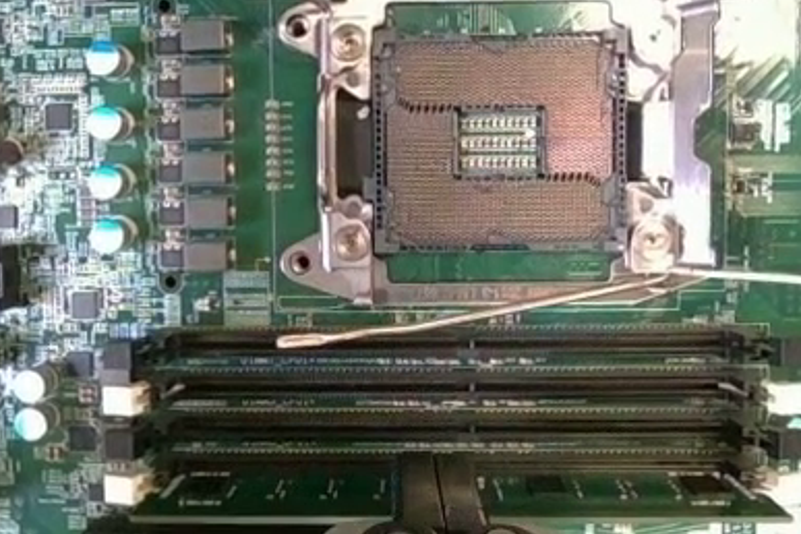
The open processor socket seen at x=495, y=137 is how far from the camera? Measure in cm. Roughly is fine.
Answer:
Roughly 19 cm from the viewpoint.
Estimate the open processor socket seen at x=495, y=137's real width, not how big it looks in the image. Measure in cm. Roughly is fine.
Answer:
My estimate is 6 cm.
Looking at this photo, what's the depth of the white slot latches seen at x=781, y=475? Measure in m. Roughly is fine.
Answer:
Its depth is about 0.18 m.
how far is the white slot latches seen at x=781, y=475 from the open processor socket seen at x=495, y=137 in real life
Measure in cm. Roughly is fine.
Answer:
10 cm or so.
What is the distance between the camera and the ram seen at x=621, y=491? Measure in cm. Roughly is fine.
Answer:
That's 18 cm.
